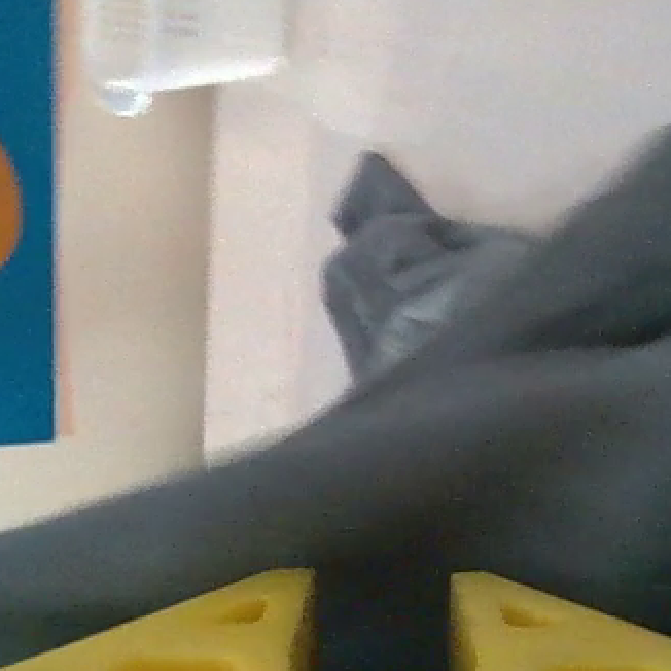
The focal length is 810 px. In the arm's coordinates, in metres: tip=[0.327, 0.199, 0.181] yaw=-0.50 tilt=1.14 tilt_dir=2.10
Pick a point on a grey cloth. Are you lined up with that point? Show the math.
Grey cloth: pixel (410, 266)
Spot straight below the gripper: (384, 608)
Offset right in the image ≈ -0.228 m (measured in the arm's xy plane; from this camera angle, the point appears right of the landing spot)
Offset up in the image ≈ 0.062 m
Image right, in the arm's axes = (cos(yaw), sin(yaw)) = (cos(-0.50), sin(-0.50)) = (0.878, -0.479)
Image up, in the arm's axes = (-sin(yaw), cos(yaw)) = (0.479, 0.878)
Move = offset right × image right + offset up × image up = -0.228 × (0.878, -0.479) + 0.062 × (0.479, 0.878) = (-0.170, 0.164) m
Goal = tip + move = (0.327, 0.199) + (-0.170, 0.164) = (0.157, 0.363) m
Length of the move = √((-0.170)² + 0.164²) = 0.236 m
Lined up (within 0.02 m)? 0.236 ≥ 0.02, so no
